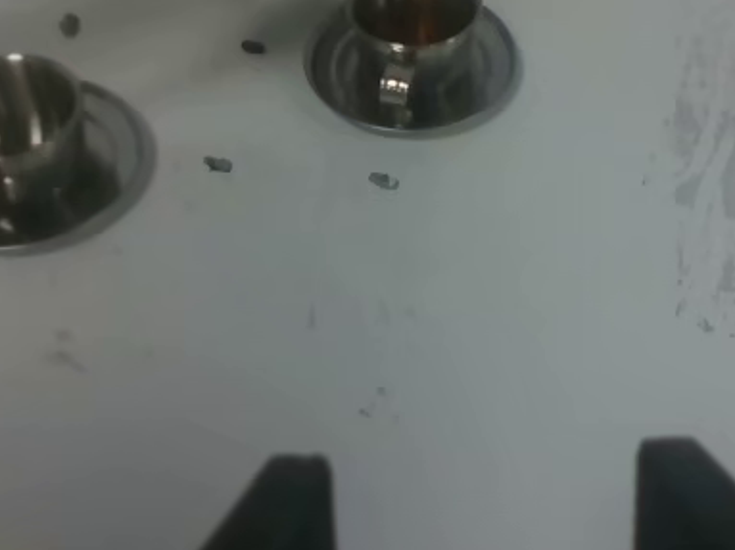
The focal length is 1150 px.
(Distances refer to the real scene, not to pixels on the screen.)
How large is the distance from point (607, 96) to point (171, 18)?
20.7 cm

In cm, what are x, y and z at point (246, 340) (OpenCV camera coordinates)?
(-4.5, 2.4, 43.4)

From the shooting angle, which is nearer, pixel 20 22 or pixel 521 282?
pixel 521 282

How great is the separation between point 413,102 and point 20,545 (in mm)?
229

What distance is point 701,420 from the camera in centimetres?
40.7

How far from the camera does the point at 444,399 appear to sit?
416 mm

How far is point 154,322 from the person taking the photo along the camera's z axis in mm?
440

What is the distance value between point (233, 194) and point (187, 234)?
0.087 ft

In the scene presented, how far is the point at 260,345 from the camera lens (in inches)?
17.03

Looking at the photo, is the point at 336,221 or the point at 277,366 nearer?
the point at 277,366

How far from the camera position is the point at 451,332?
1.421ft

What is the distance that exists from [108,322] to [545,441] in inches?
6.61

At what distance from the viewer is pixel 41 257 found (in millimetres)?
460

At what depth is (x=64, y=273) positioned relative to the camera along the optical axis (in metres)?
0.455

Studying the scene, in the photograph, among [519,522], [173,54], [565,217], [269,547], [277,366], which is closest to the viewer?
[269,547]

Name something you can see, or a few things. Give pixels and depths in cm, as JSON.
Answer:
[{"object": "small steel teacup", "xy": [402, 60], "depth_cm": 47.3}]

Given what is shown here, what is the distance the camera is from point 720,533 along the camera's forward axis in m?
0.095

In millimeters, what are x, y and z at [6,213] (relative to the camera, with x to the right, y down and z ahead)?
(-139, -24, 456)
